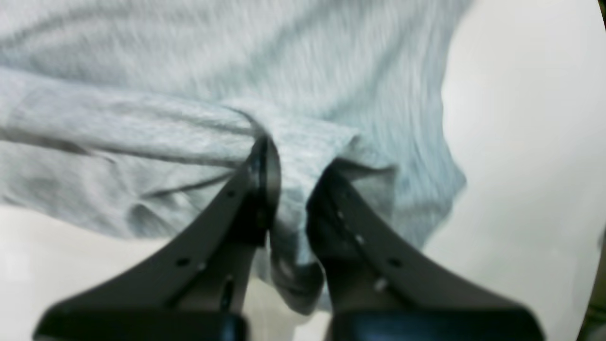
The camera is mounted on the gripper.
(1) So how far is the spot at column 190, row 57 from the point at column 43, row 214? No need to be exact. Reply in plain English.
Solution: Straight line: 11 centimeters.
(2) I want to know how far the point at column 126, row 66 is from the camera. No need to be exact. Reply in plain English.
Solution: Somewhere near 14 centimeters.
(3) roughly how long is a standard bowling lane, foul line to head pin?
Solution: About 18 m (60 ft)
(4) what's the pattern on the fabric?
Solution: It has small pale spots scattered over a grey-blue background.
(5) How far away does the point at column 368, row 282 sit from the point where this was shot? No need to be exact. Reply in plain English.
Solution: The point at column 368, row 282 sits about 6 centimeters away.
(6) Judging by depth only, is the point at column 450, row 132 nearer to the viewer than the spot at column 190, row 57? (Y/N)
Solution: N
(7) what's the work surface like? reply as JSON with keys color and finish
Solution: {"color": "white", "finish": "plain"}
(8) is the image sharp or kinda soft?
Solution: It's fairly soft and blurry, with little fine detail visible.
